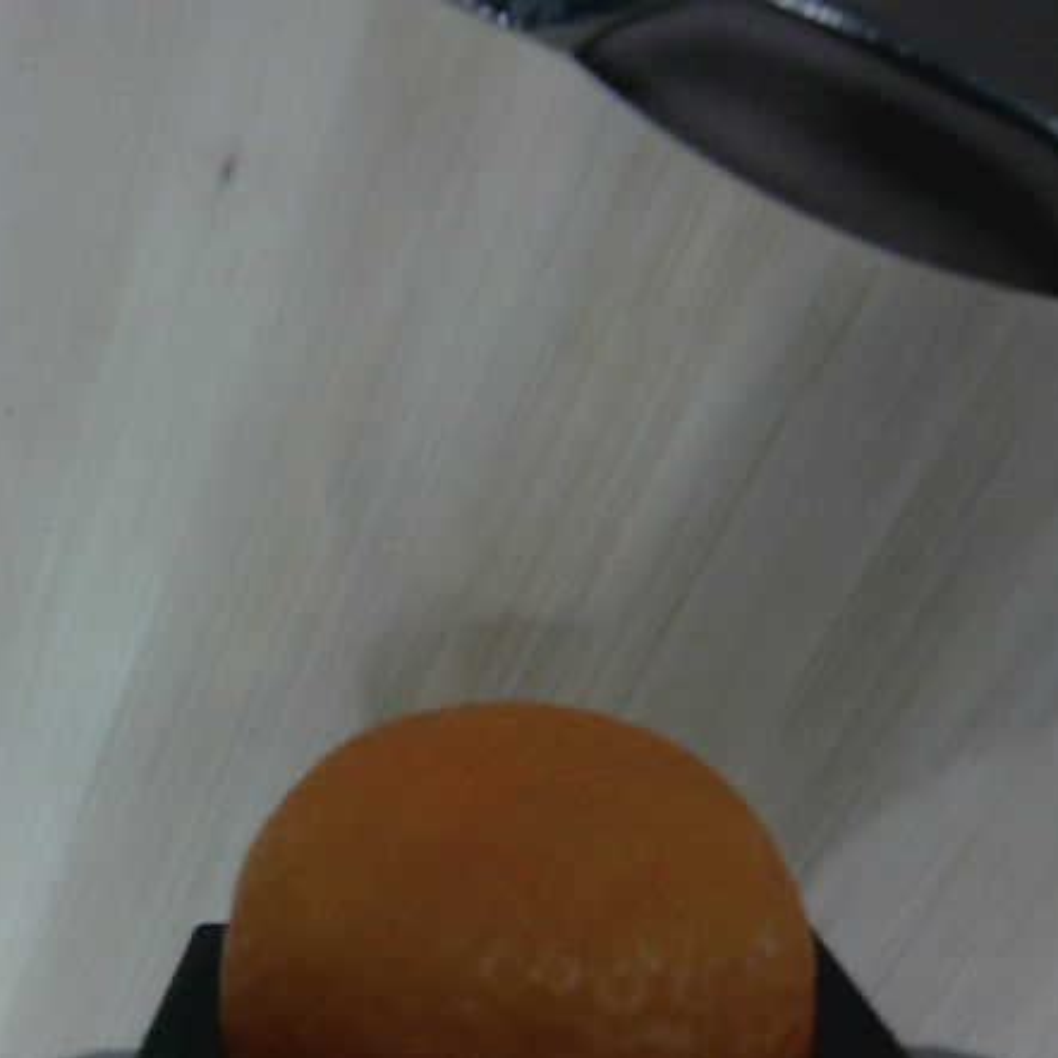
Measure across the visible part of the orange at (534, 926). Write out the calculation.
Physical size ≈ 6.5 cm
Opposite edges: (230, 926), (810, 926)
Apparent size = 810 − 230 = 580 px
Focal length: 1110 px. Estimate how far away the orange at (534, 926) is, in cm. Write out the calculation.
Distance from the camera = focal length × physical size / apparent size = 1110 × 6.5 / 580 = 12.4 cm
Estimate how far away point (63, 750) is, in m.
0.19
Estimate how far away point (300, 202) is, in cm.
15.6
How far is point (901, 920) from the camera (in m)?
0.18
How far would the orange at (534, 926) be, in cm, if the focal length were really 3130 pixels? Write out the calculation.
Distance from the camera = focal length × physical size / apparent size = 3130 × 6.5 / 580 = 35.1 cm
